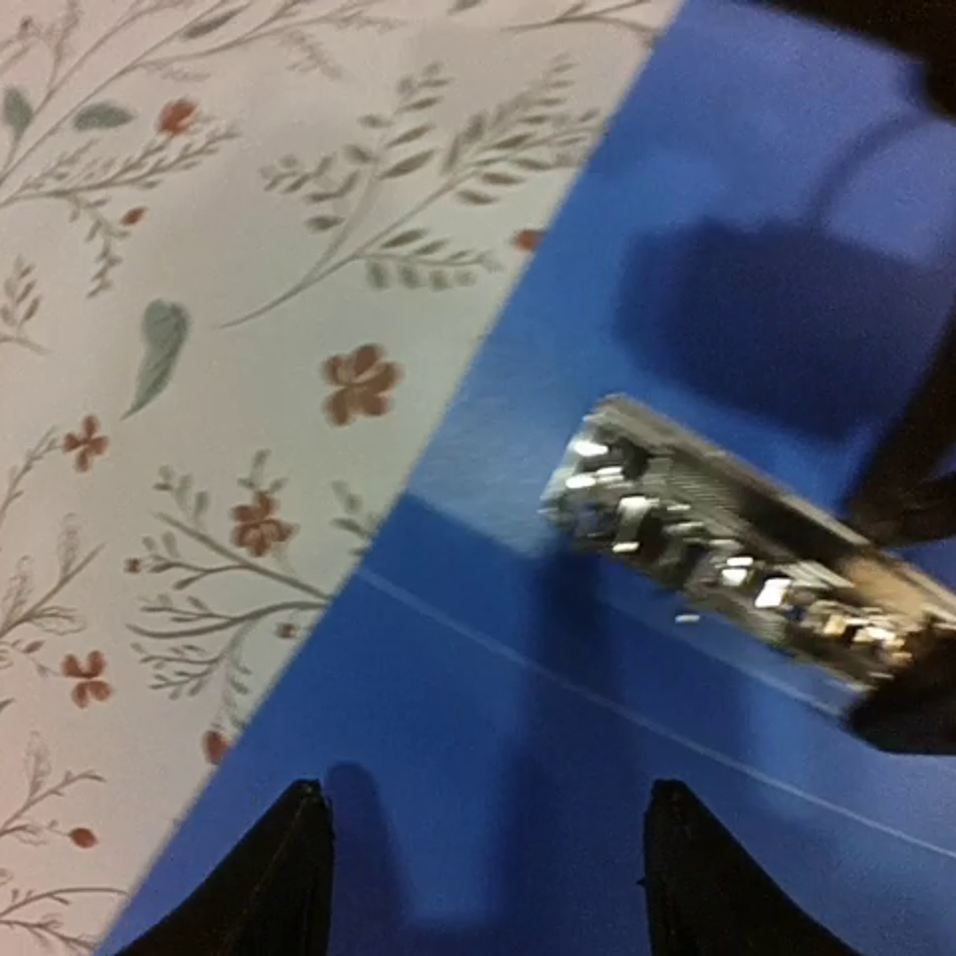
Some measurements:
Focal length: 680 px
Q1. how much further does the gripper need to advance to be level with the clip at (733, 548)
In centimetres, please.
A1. 4.4 centimeters.

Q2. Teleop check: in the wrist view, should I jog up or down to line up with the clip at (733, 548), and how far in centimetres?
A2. Up by 2.1 centimeters.

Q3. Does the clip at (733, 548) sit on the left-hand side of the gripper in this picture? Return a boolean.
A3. False

